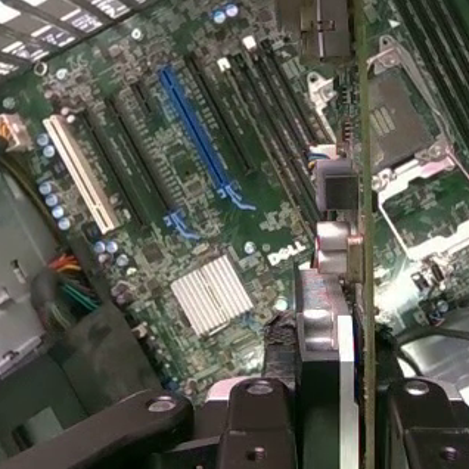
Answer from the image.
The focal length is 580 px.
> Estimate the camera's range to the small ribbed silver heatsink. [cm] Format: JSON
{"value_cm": 39.9}
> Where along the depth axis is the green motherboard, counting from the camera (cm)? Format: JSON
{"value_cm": 39.8}
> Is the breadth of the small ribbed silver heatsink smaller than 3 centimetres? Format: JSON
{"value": false}
